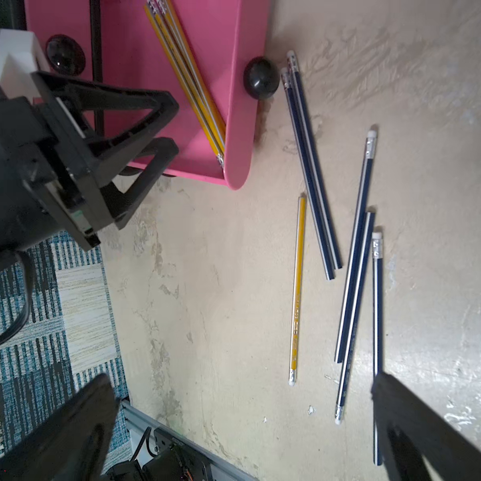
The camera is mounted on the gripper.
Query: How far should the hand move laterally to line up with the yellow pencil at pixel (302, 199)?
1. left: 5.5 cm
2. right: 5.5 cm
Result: 2
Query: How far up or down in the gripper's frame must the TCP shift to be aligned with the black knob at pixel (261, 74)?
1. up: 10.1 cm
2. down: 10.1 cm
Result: 1
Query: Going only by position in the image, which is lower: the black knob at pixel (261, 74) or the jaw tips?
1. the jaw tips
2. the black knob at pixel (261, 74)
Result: 1
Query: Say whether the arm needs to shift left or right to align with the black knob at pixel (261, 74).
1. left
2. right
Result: 2
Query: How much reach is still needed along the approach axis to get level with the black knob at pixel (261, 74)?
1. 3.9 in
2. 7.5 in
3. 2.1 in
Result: 2
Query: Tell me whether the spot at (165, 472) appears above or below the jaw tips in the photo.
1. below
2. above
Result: 1
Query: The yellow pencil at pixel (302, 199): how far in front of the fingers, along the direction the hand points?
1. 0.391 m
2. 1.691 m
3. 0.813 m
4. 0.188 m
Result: 4
